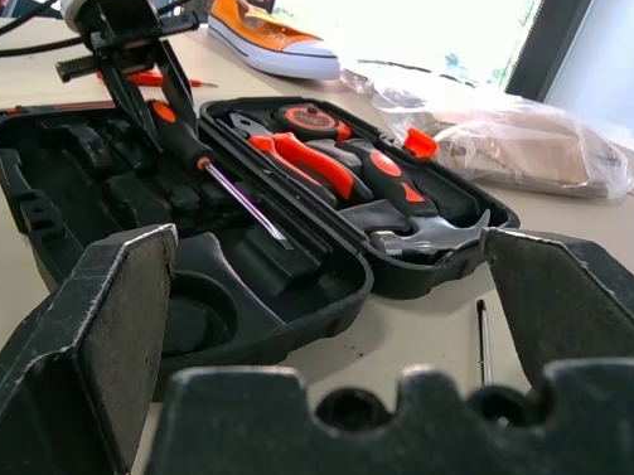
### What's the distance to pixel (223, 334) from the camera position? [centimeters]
22.2 centimeters.

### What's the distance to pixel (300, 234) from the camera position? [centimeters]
28.8 centimeters.

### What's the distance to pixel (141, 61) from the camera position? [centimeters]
34.1 centimeters.

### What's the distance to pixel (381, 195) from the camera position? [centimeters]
35.1 centimeters.

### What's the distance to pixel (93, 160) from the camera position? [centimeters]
30.0 centimeters.

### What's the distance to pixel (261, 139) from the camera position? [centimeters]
36.2 centimeters.

